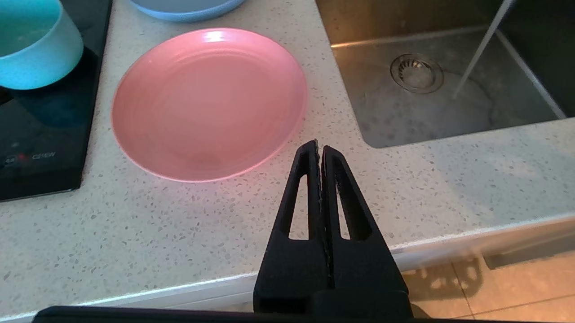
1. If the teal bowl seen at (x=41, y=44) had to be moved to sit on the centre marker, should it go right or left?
right
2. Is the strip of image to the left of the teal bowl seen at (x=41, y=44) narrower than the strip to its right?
yes
